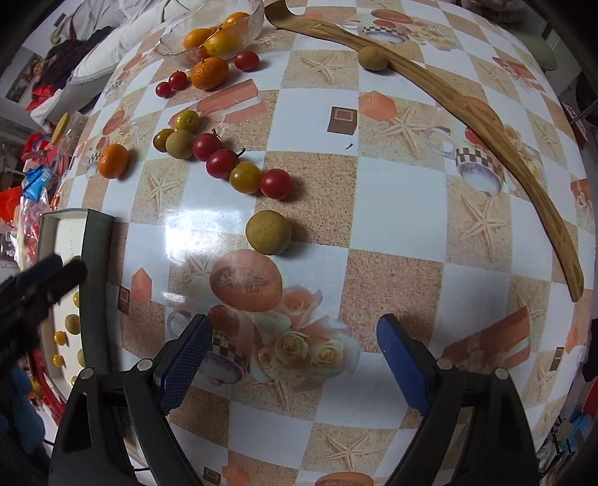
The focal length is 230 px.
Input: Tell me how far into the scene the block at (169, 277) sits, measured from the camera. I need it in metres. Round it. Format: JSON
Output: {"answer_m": null}
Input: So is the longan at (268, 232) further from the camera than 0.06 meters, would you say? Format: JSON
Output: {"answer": true}
